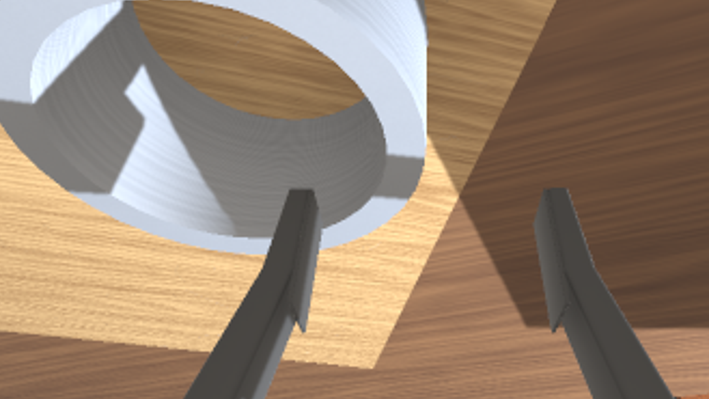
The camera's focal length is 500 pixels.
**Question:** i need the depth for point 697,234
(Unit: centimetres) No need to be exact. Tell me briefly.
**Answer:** Close to 21cm.

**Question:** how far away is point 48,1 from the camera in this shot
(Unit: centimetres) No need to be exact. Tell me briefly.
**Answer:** The camera is 9cm from point 48,1.

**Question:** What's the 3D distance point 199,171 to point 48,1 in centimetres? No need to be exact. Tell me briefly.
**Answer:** The distance is about 7cm.

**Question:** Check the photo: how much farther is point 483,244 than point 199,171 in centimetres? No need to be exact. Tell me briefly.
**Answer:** That's about 7cm.

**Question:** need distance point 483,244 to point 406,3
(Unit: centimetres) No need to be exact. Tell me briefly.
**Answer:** It's about 14cm.

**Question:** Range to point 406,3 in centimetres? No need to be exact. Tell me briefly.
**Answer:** Roughly 11cm from the viewpoint.

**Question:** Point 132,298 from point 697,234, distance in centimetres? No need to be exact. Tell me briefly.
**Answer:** 29cm or so.

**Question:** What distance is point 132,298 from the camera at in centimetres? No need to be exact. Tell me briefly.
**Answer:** Depth: 30cm.

